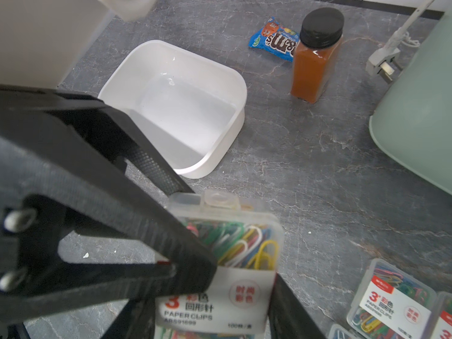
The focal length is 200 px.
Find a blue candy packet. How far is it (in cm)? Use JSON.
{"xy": [272, 40], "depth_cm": 34.4}
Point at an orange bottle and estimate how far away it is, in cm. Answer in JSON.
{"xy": [316, 55], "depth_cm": 23.5}
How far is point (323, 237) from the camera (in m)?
0.248
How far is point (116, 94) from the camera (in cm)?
37.6
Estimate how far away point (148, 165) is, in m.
0.101
